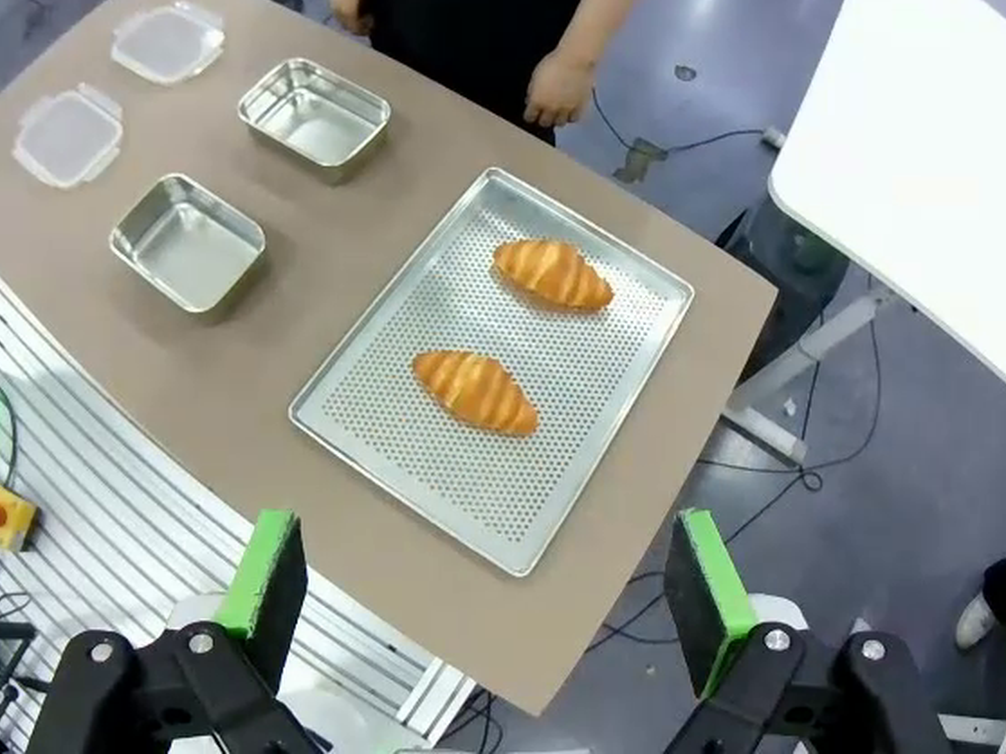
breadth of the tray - 30.8 centimetres
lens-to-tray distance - 67.6 centimetres
